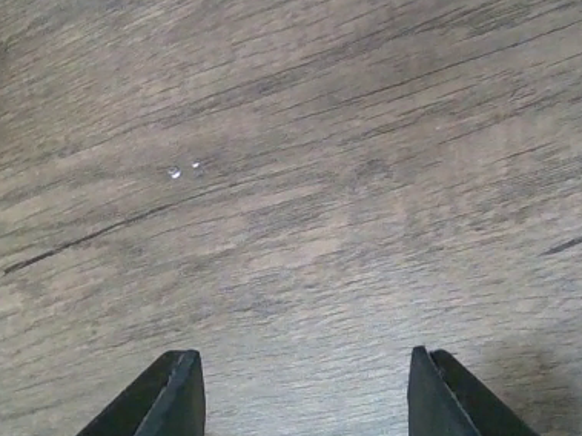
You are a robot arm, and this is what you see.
1. i need the depth for the desk at pixel <421, 33>
(Unit: centimetres) Number only.
17.4
2. i need the depth for the spot at pixel <439, 419>
(Unit: centimetres) Number only.
8.1
3. i need the depth for the spot at pixel <180, 327>
(Unit: centimetres) Number only.
20.9
4. i need the depth for the spot at pixel <470, 122>
(Unit: centimetres) Number only.
17.3
